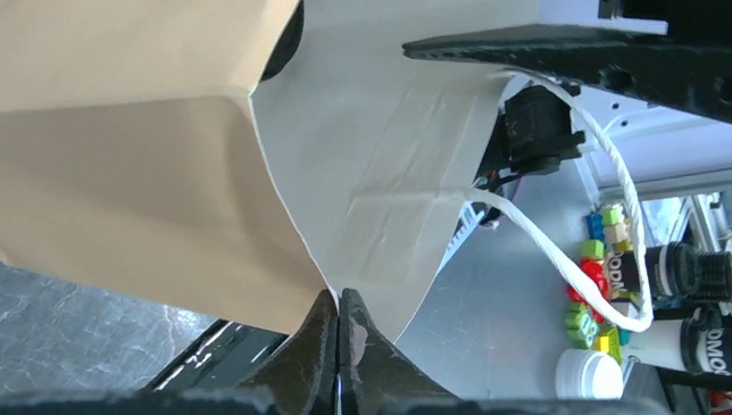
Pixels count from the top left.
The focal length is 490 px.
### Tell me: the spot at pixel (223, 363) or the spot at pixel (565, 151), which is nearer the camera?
the spot at pixel (223, 363)

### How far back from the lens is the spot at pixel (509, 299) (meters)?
0.658 m

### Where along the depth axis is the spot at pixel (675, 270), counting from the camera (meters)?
0.774 m

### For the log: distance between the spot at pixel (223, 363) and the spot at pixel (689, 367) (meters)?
0.750 m

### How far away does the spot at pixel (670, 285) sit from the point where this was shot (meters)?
0.772 m

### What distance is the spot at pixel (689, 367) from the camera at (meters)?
0.777 m

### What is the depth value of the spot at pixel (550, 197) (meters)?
0.764 m

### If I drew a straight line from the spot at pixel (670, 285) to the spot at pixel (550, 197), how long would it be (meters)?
0.235 m

